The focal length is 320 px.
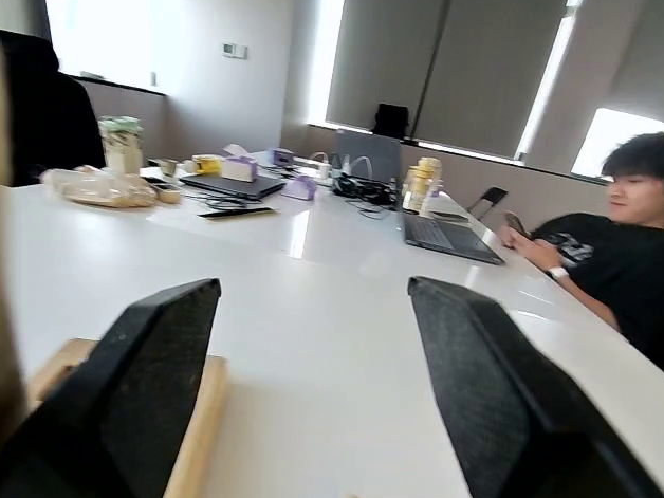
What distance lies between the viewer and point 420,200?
1.00 metres

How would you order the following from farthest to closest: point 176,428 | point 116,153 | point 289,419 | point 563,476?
1. point 116,153
2. point 289,419
3. point 176,428
4. point 563,476

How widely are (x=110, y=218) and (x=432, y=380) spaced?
0.60 meters

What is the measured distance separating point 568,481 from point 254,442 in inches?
8.27

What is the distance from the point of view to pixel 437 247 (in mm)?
695

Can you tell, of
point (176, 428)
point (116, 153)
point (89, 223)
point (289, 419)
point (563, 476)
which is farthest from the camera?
point (116, 153)

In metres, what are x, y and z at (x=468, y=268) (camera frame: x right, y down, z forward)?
(0.271, 0.038, 0.641)

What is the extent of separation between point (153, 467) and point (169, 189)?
702mm

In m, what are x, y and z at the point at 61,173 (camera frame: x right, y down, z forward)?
(-0.492, -0.137, 0.585)

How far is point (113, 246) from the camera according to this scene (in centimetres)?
43.9

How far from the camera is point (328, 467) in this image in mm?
207

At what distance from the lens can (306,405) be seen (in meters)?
0.25

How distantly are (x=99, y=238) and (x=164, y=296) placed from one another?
48.0 centimetres

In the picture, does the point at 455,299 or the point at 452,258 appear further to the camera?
the point at 452,258

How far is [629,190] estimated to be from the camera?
85.1cm

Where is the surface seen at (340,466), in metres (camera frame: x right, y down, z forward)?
(0.006, 0.147, 0.209)

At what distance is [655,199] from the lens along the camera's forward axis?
2.690ft

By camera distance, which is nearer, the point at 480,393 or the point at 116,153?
the point at 480,393

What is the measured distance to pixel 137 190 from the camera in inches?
24.48

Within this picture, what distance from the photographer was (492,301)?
72 mm

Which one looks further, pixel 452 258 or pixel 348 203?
pixel 348 203

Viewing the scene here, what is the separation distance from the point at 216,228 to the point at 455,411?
0.55m

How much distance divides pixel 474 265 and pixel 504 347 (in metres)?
0.65
